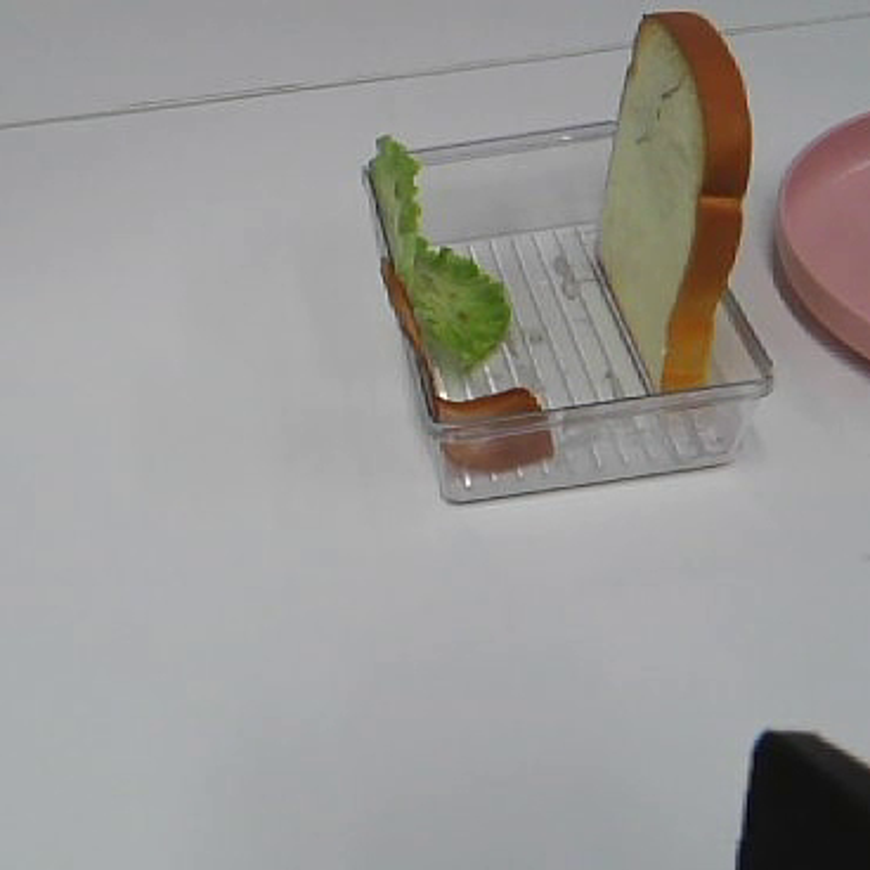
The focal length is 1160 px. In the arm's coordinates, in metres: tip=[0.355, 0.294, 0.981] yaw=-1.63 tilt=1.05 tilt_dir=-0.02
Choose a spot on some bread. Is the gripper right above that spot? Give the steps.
Bread: pixel (682, 152)
Spot straight below the gripper: below the image
Error right in the image ≈ 0.125 m
Error up in the image ≈ 0.336 m
Image right, in the arm's axes = (cos(yaw), sin(yaw)) = (cos(-1.63), sin(-1.63)) = (-0.059, -0.998)
Image up, in the arm's axes = (-sin(yaw), cos(yaw)) = (0.998, -0.059)
Move = error right × image right + error up × image up = 0.125 × (-0.059, -0.998) + 0.336 × (0.998, -0.059) = (0.328, -0.145) m
New position = tip + move = (0.355, 0.294) + (0.328, -0.145) = (0.683, 0.149) m
Distance to move = √(0.328² + (-0.145)²) = 0.359 m
Lined up (within 0.02 m)? 0.359 ≥ 0.02, so no
